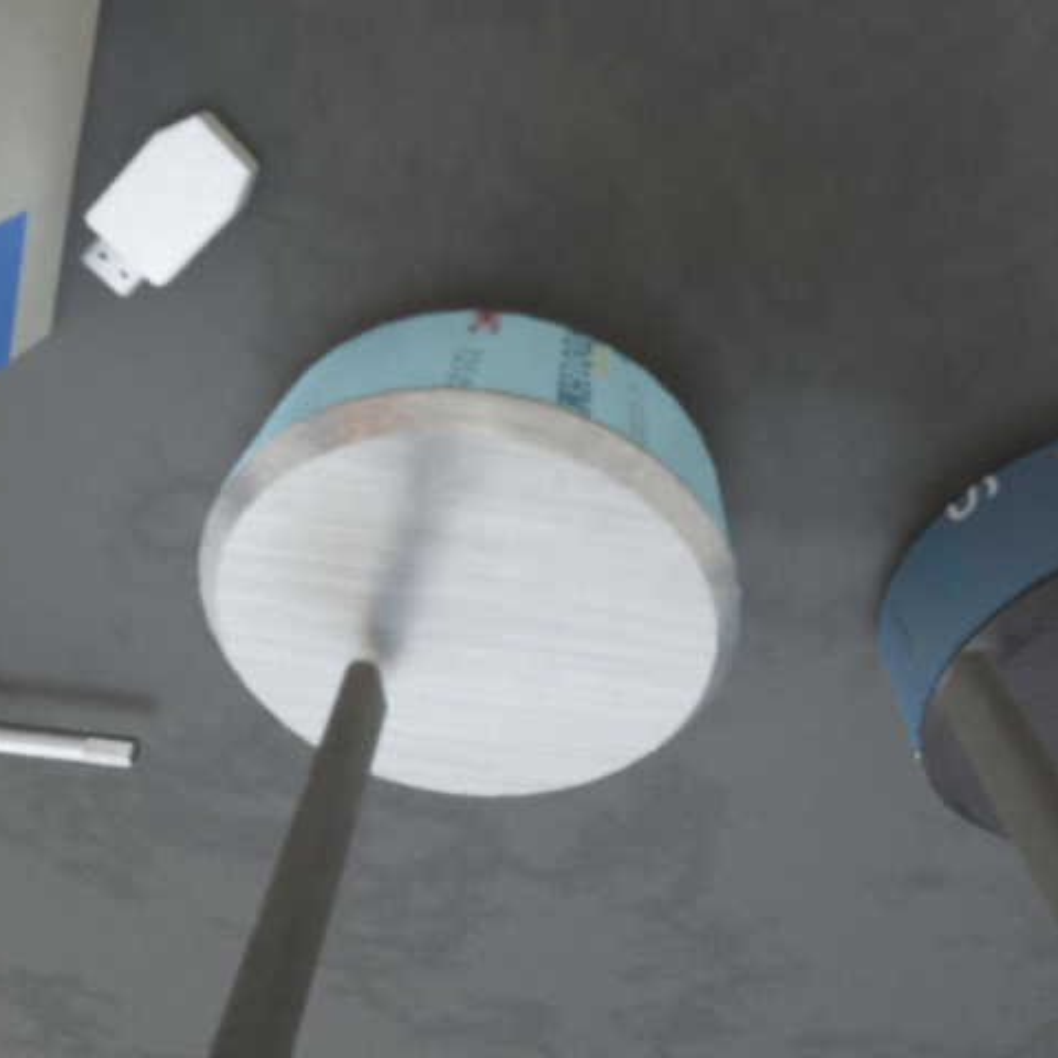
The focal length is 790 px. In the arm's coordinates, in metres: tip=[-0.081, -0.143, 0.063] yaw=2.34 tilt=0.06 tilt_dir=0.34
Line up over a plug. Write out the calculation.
Plug: at (168, 203)
Going straight down, the gripper lands at: (661, 663)
Gap right in the image ≈ -0.070 m
Gap up in the image ≈ 0.064 m
Image right, in the arm's axes = (cos(yaw), sin(yaw)) = (cos(2.34), sin(2.34)) = (-0.696, 0.718)
Image up, in the arm's axes = (-sin(yaw), cos(yaw)) = (-0.718, -0.696)
Move = gap right × image right + gap up × image up = -0.070 × (-0.696, 0.718) + 0.064 × (-0.718, -0.696) = (0.003, -0.095) m
Goal = tip + move = (-0.081, -0.143) + (0.003, -0.095) = (-0.078, -0.238) m
Distance to move = √(0.003² + (-0.095)²) = 0.095 m
Lined up to begin with (within 0.02 m)? 0.095 ≥ 0.02, so no
